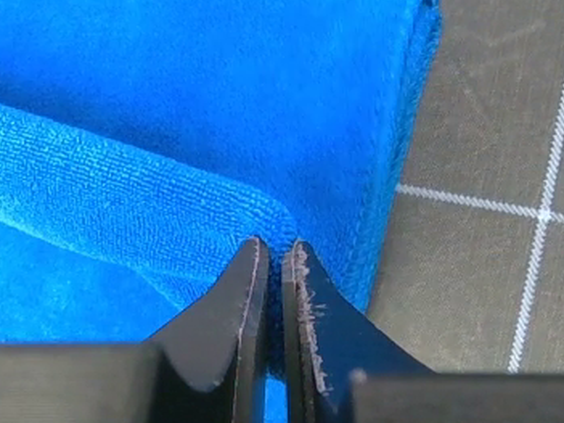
Figure out whether pixel column 180, row 341 or pixel column 275, row 254 is nearer the camera.
pixel column 180, row 341
Nearer to camera: pixel column 122, row 127, or pixel column 102, row 184?
pixel column 102, row 184
What's the straight distance from pixel column 275, row 254 over to pixel column 288, row 100 (m)? Just the number.
0.066
